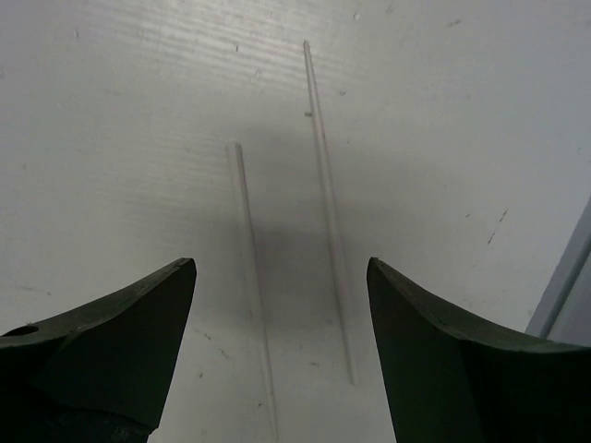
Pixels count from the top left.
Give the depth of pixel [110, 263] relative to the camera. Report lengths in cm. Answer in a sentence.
The distance from the camera to pixel [110, 263] is 22.9 centimetres.

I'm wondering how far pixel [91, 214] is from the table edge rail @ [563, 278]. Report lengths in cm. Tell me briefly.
Straight-line distance, the table edge rail @ [563, 278] to pixel [91, 214]: 33.2 centimetres.

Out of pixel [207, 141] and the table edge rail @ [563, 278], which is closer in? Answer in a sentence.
For pixel [207, 141] versus the table edge rail @ [563, 278], closer to the camera is pixel [207, 141].

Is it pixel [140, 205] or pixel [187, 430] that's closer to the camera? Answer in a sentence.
Comparing pixel [140, 205] and pixel [187, 430], the smaller distance from the camera belongs to pixel [140, 205].

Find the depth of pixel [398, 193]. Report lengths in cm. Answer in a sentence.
From where the picture was taken, pixel [398, 193] is about 22.4 centimetres away.

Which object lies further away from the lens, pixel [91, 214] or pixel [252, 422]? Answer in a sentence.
When pixel [91, 214] and pixel [252, 422] are compared by camera distance, the farther is pixel [252, 422].

